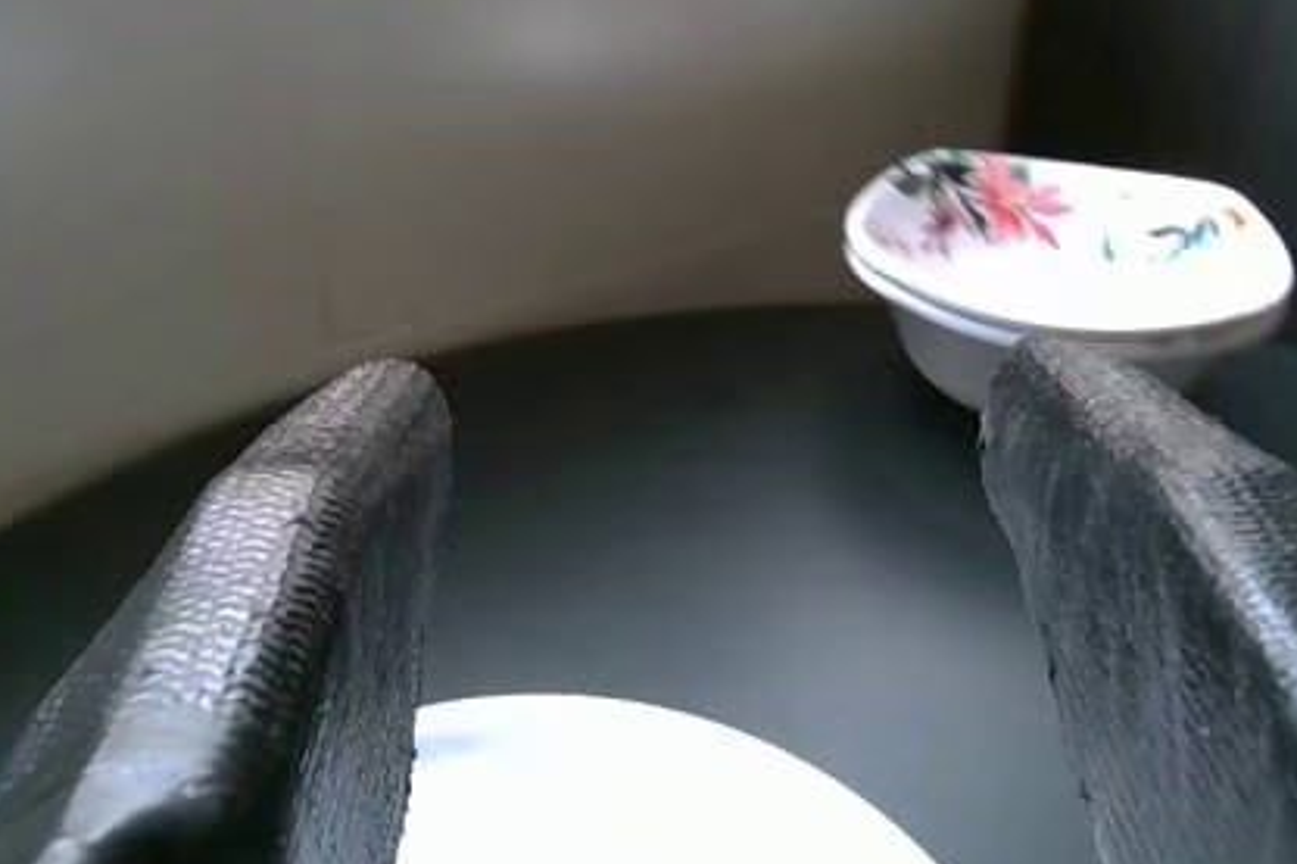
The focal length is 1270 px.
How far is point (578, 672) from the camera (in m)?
0.300
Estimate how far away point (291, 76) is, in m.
0.389
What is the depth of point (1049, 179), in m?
0.446
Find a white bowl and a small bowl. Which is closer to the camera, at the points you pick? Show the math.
White bowl: pixel (675, 853), depth ≈ 19.8 cm
Small bowl: pixel (1074, 257), depth ≈ 43.6 cm
Depths: 19.8 < 43.6
Closer: white bowl
